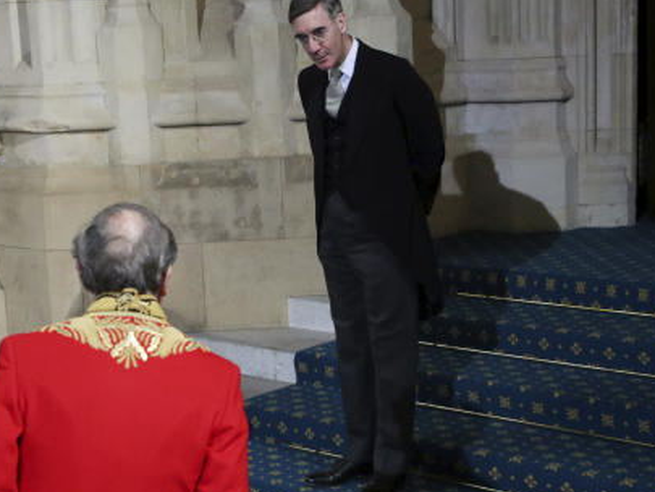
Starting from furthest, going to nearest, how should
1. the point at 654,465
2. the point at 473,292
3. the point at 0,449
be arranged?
the point at 473,292 → the point at 654,465 → the point at 0,449

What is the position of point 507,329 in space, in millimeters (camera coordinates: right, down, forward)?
(734, 342, 5629)

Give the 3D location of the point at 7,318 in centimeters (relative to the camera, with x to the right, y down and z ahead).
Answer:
(-152, 34, 647)

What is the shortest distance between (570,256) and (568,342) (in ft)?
3.23

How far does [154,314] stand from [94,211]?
3.94 meters

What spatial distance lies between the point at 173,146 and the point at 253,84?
0.46 m

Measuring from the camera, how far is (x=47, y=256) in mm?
6216

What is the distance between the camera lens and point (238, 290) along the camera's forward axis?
6.42 meters

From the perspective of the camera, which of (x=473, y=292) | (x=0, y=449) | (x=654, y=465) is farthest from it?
(x=473, y=292)

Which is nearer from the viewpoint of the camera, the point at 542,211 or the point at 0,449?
the point at 0,449

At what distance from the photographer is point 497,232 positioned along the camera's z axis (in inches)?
281

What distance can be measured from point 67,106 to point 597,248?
2565 millimetres

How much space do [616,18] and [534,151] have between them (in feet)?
2.57

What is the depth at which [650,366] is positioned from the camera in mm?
5234

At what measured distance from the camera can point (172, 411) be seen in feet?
7.64

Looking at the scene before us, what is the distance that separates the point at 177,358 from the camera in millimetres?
2356

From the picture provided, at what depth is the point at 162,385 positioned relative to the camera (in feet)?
7.64

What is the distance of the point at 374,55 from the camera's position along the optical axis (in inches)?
178

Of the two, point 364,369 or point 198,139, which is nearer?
point 364,369

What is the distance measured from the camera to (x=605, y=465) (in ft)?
15.3

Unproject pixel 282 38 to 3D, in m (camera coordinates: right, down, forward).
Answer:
(-0.21, -0.96, 6.38)

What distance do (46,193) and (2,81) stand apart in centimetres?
64
